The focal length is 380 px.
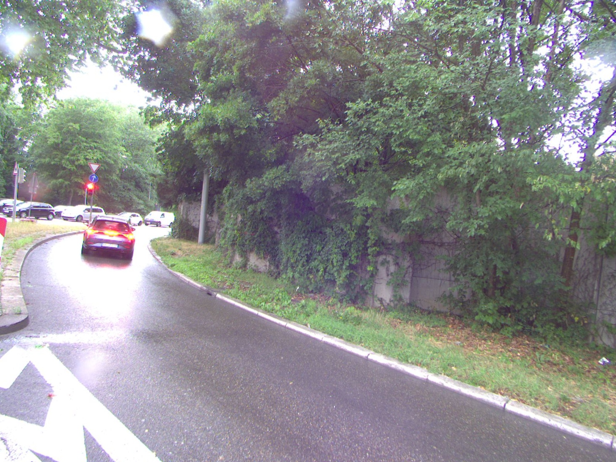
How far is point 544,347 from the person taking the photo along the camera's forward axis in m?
6.74

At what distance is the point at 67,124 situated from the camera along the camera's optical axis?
175 ft

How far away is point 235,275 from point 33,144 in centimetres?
5634

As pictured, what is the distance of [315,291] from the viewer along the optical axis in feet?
32.5

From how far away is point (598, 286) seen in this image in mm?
7417

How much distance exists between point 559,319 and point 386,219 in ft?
13.1

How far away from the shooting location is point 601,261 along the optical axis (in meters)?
7.38

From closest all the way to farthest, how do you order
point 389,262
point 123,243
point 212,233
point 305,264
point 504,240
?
point 504,240
point 389,262
point 305,264
point 123,243
point 212,233

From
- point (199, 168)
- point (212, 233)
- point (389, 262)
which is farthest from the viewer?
point (212, 233)

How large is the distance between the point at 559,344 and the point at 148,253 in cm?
1644

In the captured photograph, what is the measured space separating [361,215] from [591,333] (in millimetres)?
4993

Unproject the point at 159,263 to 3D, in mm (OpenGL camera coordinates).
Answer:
(-5874, -1236, -14997)

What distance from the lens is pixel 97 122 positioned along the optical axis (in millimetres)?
54337

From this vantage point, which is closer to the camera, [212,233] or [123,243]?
[123,243]

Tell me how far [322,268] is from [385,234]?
1809 mm

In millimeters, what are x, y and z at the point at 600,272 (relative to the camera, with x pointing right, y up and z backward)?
(5685, -779, -7392)

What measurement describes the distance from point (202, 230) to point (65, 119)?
44.7 m

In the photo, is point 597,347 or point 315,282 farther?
point 315,282

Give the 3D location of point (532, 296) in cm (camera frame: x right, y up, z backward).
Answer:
(451, -126, -762)

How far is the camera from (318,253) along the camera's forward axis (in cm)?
995

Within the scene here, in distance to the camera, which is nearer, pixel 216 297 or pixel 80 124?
pixel 216 297

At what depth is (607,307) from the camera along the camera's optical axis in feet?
24.1

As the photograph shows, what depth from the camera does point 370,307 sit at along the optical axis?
30.6ft
